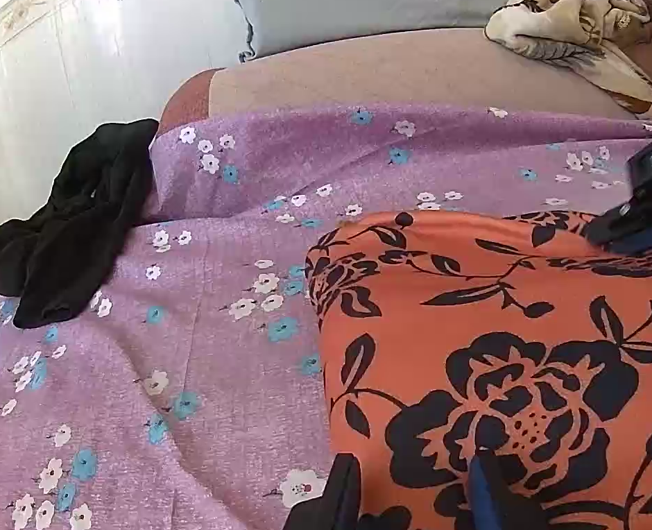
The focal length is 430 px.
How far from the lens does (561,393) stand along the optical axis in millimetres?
109

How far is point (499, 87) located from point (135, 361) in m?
0.522

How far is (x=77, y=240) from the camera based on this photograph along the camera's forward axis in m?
0.469

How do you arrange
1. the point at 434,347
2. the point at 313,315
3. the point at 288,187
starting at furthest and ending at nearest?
the point at 288,187
the point at 313,315
the point at 434,347

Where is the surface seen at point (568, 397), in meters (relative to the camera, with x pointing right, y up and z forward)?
(0.072, -0.038, 0.107)

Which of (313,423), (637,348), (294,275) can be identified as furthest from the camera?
(294,275)

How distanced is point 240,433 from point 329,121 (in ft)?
1.292

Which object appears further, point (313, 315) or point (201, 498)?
point (313, 315)

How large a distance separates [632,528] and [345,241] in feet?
0.723

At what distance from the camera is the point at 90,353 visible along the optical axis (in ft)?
1.088

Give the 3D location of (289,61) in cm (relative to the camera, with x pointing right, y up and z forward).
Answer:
(-6.3, 29.2, 55.9)

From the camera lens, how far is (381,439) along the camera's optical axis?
126mm

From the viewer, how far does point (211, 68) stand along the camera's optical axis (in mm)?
734

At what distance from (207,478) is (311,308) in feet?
0.484

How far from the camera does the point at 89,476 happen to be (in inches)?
8.22

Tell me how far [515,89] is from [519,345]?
1.627 ft

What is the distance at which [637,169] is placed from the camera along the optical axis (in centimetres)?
15.5

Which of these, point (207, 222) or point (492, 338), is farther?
point (207, 222)

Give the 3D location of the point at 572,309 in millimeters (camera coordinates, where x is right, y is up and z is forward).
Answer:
(87, -13, 133)

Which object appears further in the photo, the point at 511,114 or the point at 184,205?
the point at 184,205

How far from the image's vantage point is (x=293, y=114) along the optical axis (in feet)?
1.642

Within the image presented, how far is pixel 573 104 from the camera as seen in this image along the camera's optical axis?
49.6cm

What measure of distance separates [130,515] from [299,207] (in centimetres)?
35.3
